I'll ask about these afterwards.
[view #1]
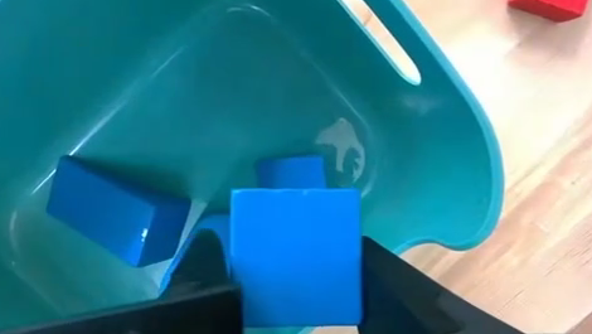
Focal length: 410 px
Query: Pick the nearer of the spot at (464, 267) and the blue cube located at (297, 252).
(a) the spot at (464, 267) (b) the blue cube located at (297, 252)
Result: b
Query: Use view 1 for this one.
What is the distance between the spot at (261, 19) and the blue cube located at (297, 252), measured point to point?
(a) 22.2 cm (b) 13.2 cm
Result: b
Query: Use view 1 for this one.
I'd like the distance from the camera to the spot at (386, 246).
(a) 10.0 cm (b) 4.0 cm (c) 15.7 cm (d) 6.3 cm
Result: c
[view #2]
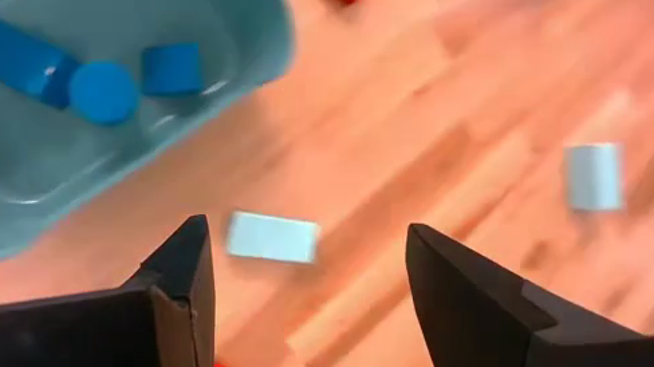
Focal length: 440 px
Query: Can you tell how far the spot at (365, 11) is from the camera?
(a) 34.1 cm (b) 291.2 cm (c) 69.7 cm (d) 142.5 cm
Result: a
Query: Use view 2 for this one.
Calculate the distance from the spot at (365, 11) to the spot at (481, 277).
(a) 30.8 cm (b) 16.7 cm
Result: a
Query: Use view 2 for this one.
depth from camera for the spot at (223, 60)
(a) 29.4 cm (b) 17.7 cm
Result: a
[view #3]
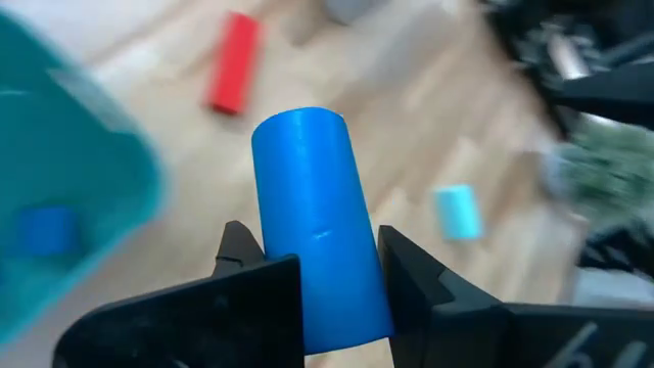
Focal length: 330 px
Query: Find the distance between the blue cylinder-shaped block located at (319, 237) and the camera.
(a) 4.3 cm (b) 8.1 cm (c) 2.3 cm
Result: b
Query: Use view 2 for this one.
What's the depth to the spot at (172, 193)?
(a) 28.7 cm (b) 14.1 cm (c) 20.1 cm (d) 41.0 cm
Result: a
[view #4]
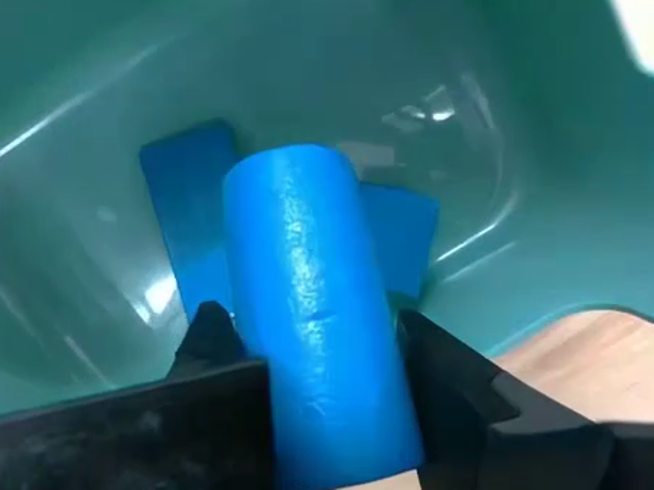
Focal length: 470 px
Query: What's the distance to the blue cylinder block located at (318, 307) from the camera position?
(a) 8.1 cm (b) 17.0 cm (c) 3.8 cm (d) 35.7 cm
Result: a
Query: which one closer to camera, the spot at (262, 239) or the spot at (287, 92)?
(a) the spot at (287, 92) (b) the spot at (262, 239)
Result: b
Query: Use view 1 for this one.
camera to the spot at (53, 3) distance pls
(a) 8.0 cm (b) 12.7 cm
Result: b
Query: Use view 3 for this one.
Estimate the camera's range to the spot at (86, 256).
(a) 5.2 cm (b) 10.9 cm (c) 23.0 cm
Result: c
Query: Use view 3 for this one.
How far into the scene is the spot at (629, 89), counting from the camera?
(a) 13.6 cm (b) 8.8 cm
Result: a
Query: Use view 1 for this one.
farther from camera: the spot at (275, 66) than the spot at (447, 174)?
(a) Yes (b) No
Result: a
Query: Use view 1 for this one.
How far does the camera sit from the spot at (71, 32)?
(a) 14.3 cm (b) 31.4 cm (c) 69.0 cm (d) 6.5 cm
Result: a
